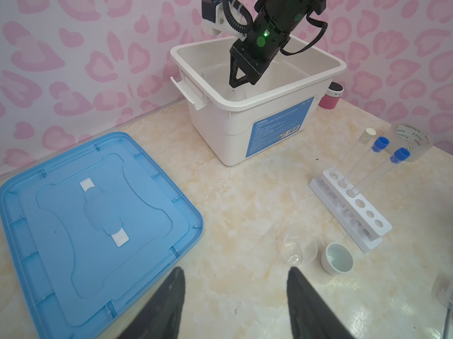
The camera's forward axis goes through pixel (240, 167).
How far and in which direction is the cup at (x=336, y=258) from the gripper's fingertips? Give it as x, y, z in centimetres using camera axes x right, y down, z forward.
(17.4, 9.1, 22.5)
